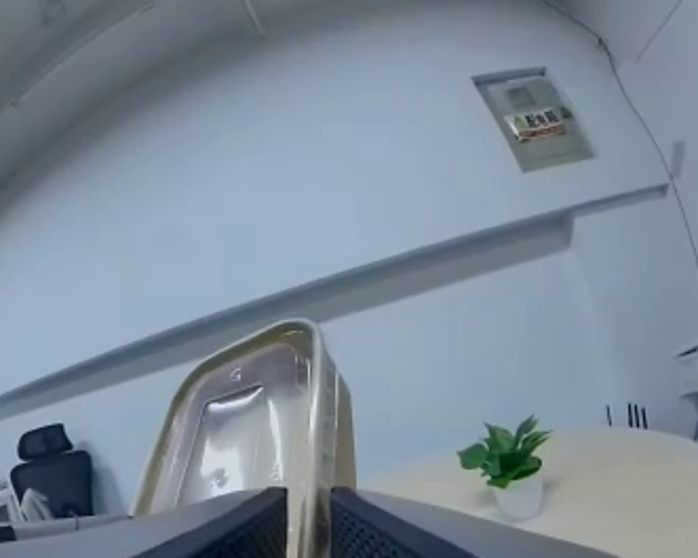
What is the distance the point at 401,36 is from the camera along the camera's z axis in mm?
1482

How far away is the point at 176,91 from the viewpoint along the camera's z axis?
154.1 cm

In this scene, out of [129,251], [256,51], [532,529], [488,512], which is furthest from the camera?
[256,51]

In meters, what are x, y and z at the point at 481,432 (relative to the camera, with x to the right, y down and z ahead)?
(0.575, 0.634, 1.206)

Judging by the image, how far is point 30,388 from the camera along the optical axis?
1.34 m

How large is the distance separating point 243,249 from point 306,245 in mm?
274

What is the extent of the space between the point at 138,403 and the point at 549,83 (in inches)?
103.40

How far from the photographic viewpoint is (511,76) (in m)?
1.41

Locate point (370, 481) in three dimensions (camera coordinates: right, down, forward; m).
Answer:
(0.075, 0.616, 0.857)

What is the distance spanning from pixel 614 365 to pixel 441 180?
1.12 meters

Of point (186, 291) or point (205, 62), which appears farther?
point (205, 62)

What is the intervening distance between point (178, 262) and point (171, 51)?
1.33 metres

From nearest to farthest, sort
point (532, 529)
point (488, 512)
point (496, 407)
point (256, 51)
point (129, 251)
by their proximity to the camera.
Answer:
point (532, 529), point (488, 512), point (496, 407), point (129, 251), point (256, 51)

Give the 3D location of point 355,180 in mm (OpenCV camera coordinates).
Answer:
(29, -416, 1330)

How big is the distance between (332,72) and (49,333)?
6.705 feet

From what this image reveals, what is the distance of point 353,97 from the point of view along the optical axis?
1418mm

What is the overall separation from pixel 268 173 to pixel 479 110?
39.02 inches

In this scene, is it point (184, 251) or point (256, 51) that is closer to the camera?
point (184, 251)

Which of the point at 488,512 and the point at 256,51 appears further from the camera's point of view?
the point at 256,51

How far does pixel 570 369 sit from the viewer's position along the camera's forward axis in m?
1.23

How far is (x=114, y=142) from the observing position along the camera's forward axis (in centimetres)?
151.9

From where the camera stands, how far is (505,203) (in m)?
1.26

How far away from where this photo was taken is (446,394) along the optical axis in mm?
1253
